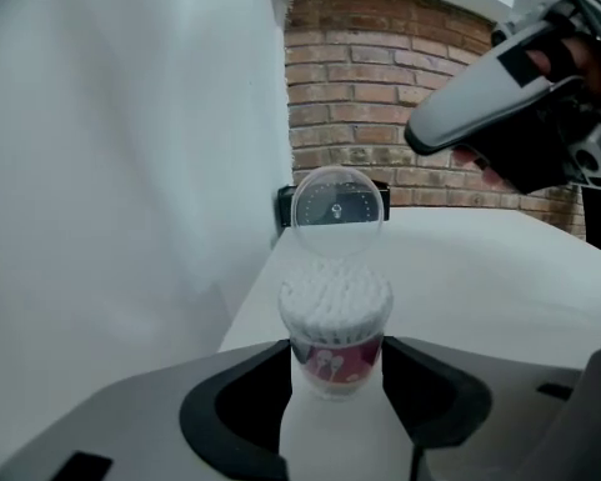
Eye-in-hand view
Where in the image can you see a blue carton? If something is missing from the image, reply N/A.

N/A

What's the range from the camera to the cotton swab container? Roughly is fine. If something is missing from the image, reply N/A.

Roughly 6 cm from the viewpoint.

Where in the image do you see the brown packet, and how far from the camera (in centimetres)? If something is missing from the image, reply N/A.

N/A

